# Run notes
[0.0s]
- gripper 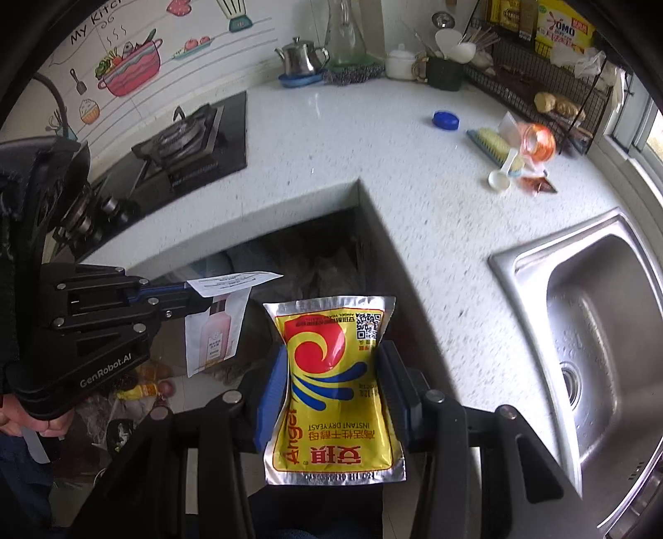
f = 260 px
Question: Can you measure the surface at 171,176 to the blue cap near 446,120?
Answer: 48.0 centimetres.

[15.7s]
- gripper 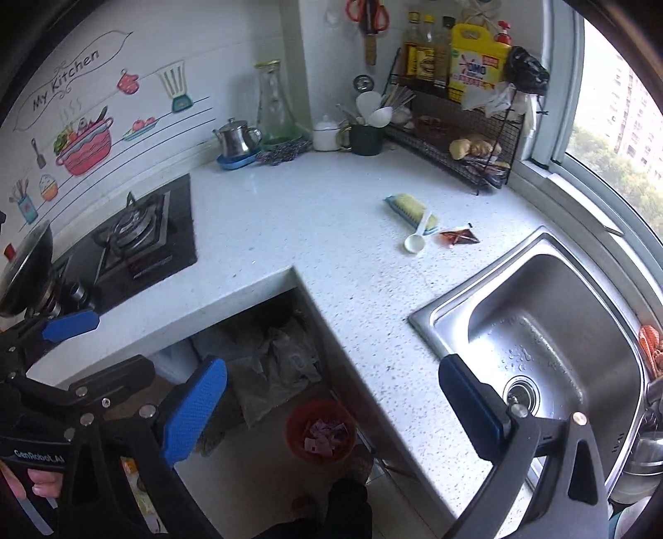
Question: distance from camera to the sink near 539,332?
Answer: 43.4 centimetres.

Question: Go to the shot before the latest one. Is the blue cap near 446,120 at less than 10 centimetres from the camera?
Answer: No.

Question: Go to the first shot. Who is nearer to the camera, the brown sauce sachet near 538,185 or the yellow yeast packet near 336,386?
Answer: The yellow yeast packet.

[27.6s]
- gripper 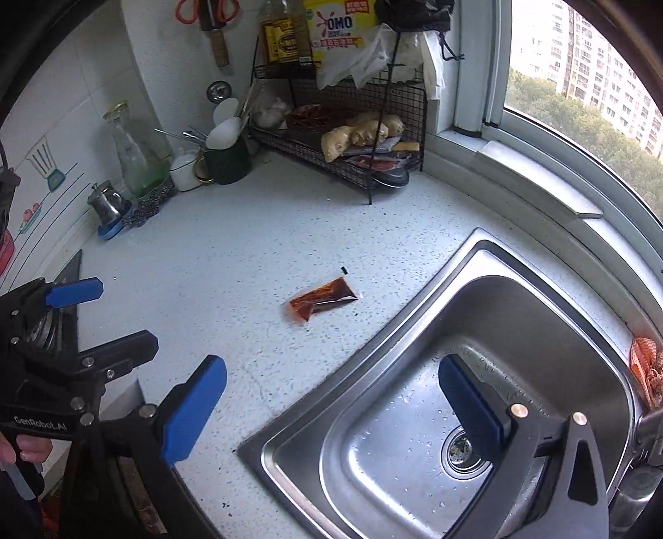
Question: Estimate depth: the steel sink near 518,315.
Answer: 29.4 centimetres.

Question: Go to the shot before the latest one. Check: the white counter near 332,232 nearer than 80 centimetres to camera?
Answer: Yes.

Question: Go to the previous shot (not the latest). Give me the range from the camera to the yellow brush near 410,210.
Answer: 38.0 centimetres.

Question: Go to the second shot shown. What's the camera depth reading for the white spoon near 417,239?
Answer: 35.3 centimetres.

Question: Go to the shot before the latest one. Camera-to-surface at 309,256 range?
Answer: 36.0 centimetres.

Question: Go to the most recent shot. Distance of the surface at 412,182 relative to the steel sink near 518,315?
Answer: 27.6 centimetres.

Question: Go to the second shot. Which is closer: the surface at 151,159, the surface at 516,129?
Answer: The surface at 516,129.

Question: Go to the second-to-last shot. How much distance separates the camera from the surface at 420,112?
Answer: 60.9 centimetres.

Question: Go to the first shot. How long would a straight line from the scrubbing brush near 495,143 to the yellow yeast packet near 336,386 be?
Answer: 37.1 centimetres.

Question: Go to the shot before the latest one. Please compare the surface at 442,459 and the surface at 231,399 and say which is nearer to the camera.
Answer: The surface at 442,459.

